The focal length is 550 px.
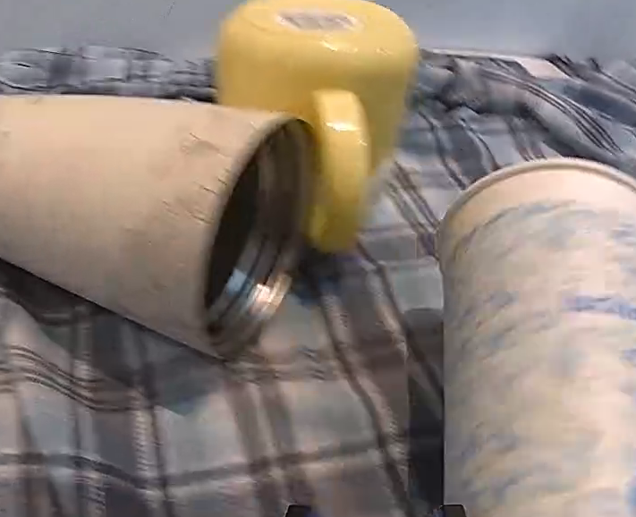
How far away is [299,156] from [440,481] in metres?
0.121

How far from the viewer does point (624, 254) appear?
13.2 centimetres

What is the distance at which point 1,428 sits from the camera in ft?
0.541

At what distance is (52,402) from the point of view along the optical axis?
0.160m

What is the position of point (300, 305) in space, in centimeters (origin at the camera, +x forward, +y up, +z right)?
(21.3, -1.8, -0.7)

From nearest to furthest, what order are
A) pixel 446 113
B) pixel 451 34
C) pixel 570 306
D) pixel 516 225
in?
pixel 570 306 → pixel 516 225 → pixel 446 113 → pixel 451 34

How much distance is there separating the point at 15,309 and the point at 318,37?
0.500ft

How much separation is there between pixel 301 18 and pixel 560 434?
180mm

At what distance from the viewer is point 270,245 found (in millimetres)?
219

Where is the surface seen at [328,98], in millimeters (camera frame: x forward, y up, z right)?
(193, 58, 3)

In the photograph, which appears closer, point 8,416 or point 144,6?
point 8,416

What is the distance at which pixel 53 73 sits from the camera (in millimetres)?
297

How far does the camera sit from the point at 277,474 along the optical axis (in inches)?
6.38

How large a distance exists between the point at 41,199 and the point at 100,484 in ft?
0.303

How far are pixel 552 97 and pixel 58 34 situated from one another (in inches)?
13.00

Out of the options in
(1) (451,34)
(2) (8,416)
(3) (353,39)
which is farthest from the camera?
(1) (451,34)

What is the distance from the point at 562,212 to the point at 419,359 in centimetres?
8.3

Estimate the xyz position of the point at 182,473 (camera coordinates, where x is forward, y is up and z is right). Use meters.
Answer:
(0.161, -0.066, -0.044)

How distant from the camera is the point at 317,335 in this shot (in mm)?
204

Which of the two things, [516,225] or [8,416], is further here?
[8,416]

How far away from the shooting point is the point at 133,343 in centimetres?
19.5

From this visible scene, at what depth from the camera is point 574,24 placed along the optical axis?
467mm

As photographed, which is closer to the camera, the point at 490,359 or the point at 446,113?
the point at 490,359
